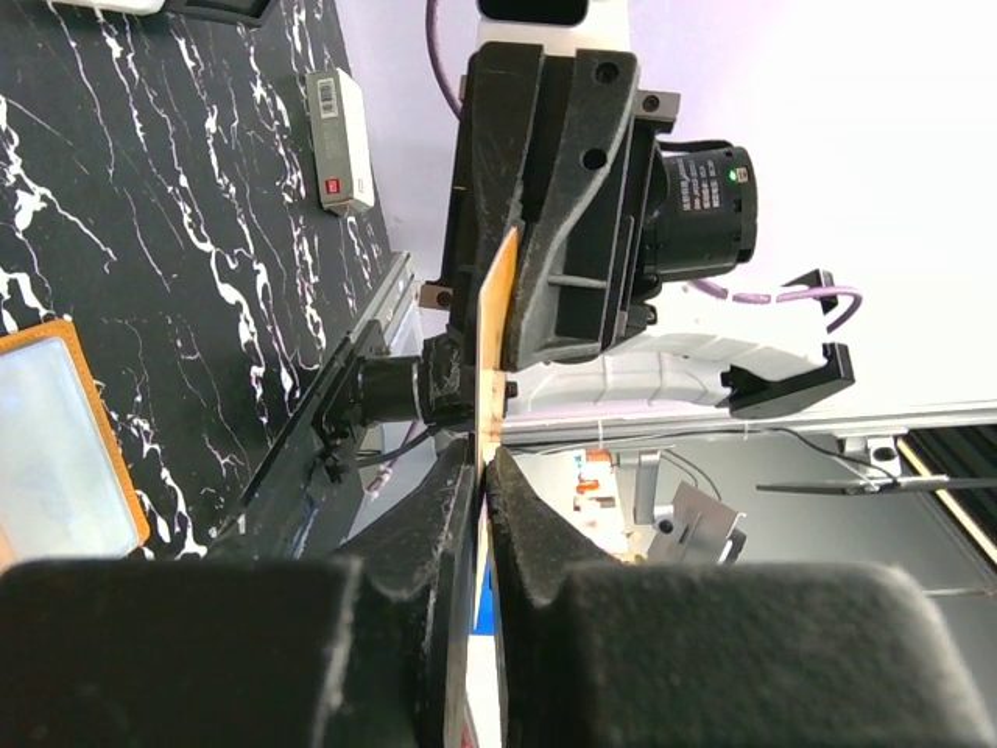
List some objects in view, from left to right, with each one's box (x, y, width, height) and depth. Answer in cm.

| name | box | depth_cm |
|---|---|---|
| small gray box | [305, 69, 70, 146] | 52.7 |
| black and white device | [422, 0, 433, 419] | 19.2 |

